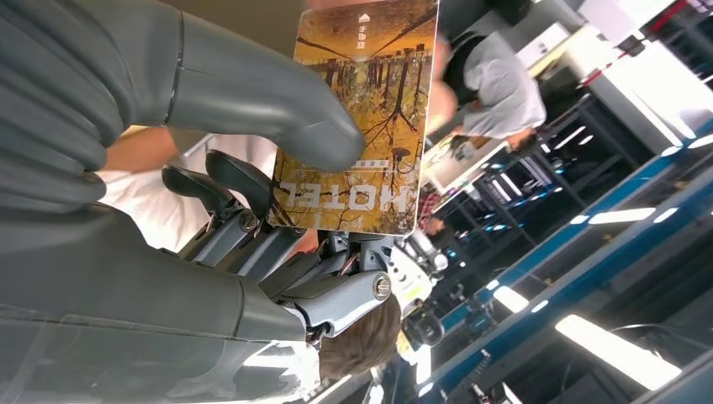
> What depth does the camera see the spot at pixel (147, 177) at in metres? Number only.
0.60
> what's the real distance the spot at pixel (441, 181) to the spot at pixel (147, 177)
(Unit: metres) Number only.
2.57
> How much farther than the spot at pixel (515, 125) is the spot at pixel (462, 153) from the camera in metres? Number only.
0.57
> what is distance of the spot at pixel (457, 63) to the camera
(Unit: metres) Number only.
2.34
> Give the depth of the spot at pixel (441, 181) relative to the camera. (Unit: metres) Number only.
2.96
